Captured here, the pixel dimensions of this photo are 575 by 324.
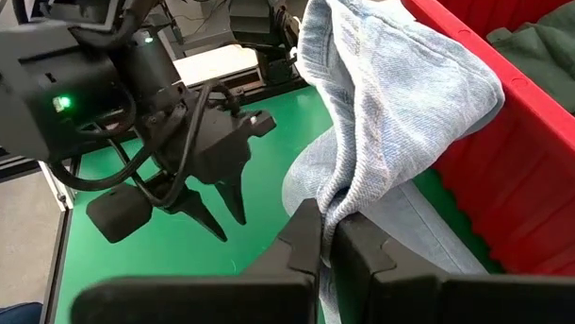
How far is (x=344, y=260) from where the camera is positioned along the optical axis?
0.08 metres

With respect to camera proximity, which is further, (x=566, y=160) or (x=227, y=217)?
(x=227, y=217)

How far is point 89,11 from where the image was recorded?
20.5 cm

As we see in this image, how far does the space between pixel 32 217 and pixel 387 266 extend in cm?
186.6

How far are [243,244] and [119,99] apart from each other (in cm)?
23.3

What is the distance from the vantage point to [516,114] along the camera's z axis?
0.681 ft

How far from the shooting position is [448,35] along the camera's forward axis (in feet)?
0.81

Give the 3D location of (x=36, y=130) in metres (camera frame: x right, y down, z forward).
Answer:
(-0.149, -0.018, 0.182)

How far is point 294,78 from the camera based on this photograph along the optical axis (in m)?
0.54

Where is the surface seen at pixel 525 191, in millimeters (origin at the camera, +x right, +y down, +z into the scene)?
(193, 24, 241)

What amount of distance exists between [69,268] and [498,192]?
51.0cm

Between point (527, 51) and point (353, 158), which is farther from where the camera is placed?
point (527, 51)

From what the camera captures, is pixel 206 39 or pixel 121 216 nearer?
pixel 121 216

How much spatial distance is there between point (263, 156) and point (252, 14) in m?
0.20

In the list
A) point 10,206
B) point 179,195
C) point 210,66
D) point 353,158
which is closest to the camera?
point 353,158

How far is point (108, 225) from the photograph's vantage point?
0.739 ft

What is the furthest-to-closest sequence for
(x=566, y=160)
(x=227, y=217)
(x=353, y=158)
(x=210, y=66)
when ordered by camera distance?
(x=210, y=66) → (x=227, y=217) → (x=566, y=160) → (x=353, y=158)

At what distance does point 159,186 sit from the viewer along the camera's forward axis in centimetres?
25.0

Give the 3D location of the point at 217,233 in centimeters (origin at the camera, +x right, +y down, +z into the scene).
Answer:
(-7.3, 7.5, 31.9)

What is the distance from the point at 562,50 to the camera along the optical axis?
320mm

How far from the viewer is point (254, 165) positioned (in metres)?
0.46

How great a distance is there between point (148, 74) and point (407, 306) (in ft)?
0.77
